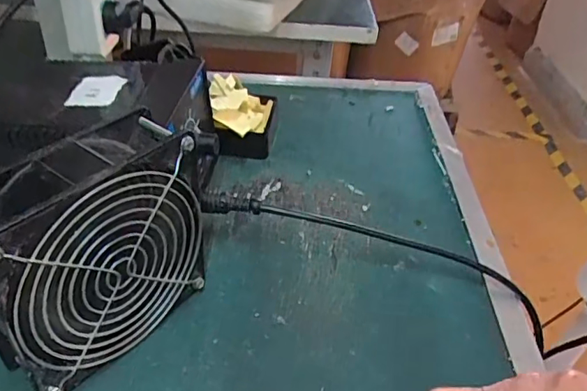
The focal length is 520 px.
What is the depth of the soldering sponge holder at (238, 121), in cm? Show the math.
Edges: (231, 73), (231, 156)
Physical size ≈ 7.3 cm
Size in the image = 156 - 73 = 83 px
Depth = focal length * physical size / size in the image = 520 * 7.3 / 83 = 45.7 cm
